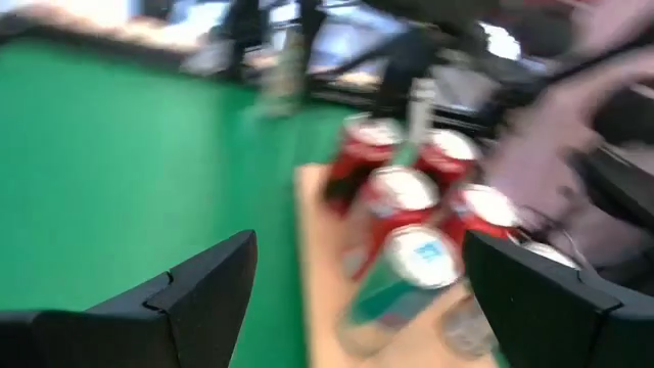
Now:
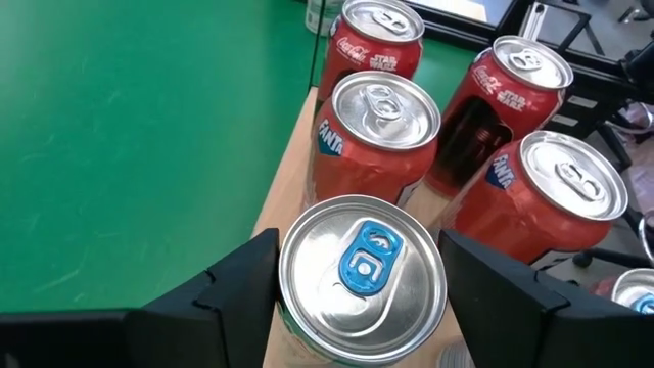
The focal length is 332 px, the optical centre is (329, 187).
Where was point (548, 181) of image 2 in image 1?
[486, 211]
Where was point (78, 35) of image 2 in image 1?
[86, 120]
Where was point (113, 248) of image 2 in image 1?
hidden
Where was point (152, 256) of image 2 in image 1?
hidden
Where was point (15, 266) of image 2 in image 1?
hidden
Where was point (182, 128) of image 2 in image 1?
[209, 196]
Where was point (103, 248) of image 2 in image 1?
hidden
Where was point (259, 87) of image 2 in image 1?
[255, 156]
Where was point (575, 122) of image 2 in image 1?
hidden
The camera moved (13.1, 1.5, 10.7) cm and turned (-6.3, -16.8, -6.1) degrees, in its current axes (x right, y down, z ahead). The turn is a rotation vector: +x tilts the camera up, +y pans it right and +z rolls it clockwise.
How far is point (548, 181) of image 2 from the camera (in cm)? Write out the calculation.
Same point in image 1: (486, 211)
Lens distortion: small
Without the rotation = (486, 211) rotated by (6.3, 16.8, 6.1) degrees = (625, 201)
Parallax in x = 625 - 548 = 77 px
Pixels from centre = 625 - 329 = 296 px
Depth = (focal length * move right - pixels from centre * move ahead) / parallax = (332 * 13.1 - 296 * 10.7) / 77 = (4349.2 - 3167.2) / 77 = 1182 / 77 = 15.4 cm
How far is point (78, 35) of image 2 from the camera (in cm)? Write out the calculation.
Same point in image 1: (86, 120)
Lens distortion: small
Without the rotation = (86, 120) rotated by (6.3, 16.8, 6.1) degrees = (216, 76)
Parallax in x = 216 - 78 = 138 px
Pixels from centre = 216 - 329 = -113 px
Depth = (focal length * move right - pixels from centre * move ahead) / parallax = (332 * 13.1 - (-113) * 10.7) / 138 = (4349.2 - (-1209.1)) / 138 = 5558.3 / 138 = 40.3 cm
